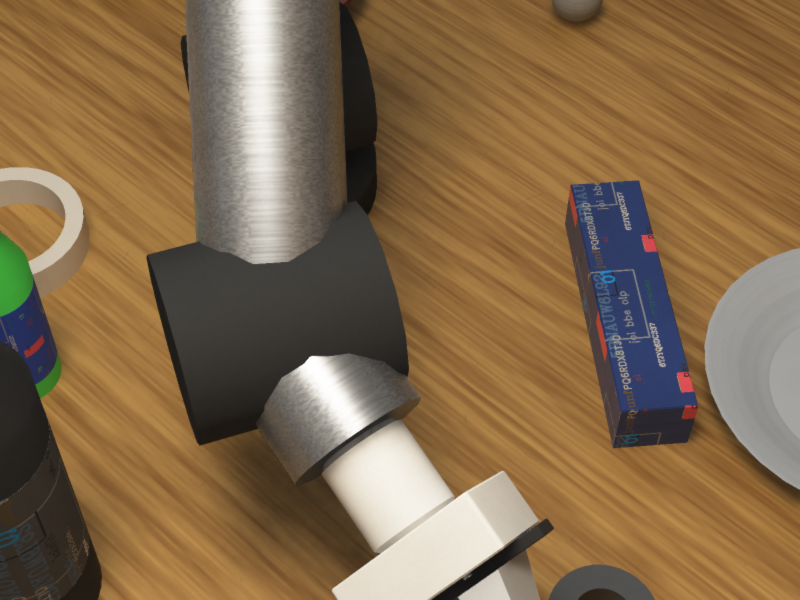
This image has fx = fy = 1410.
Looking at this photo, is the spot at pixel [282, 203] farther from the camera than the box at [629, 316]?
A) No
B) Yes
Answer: A)
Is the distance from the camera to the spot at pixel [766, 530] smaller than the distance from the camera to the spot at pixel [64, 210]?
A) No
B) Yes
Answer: B)
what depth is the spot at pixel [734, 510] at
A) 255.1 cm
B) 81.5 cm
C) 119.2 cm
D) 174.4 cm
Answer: B)
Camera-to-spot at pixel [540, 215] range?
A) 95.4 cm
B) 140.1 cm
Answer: A)
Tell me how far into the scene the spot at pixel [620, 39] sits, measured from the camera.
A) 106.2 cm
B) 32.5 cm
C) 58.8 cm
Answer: A)
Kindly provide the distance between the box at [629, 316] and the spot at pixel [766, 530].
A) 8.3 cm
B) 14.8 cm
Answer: B)
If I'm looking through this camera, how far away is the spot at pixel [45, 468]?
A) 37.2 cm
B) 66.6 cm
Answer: B)
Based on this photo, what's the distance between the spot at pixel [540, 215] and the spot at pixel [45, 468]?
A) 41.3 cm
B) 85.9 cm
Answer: A)
